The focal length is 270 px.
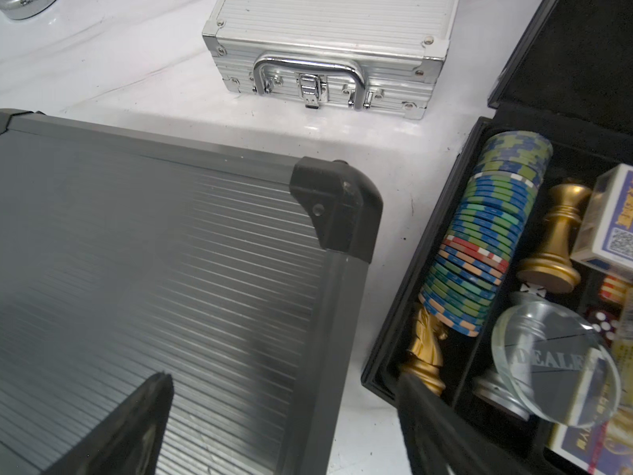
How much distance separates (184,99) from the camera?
299mm

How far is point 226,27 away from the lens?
0.23m

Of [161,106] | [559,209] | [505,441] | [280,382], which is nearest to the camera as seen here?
[280,382]

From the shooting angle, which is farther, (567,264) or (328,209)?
(567,264)

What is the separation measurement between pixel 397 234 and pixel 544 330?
0.10 metres

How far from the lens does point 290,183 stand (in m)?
0.14

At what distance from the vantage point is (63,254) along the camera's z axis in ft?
0.49

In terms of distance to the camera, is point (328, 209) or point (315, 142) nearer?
point (328, 209)

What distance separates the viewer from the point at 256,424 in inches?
4.62

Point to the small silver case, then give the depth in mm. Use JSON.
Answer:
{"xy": [330, 41], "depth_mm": 218}

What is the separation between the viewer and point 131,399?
0.234ft

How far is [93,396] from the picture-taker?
0.13 m

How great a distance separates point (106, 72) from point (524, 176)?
0.47m

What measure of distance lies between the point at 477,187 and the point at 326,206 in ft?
0.42

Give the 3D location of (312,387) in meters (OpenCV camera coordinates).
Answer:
(-0.002, 0.062, 0.119)

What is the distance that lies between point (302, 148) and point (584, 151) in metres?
0.21

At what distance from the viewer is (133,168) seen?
0.16m

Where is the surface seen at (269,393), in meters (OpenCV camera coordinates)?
(-0.022, 0.067, 0.121)
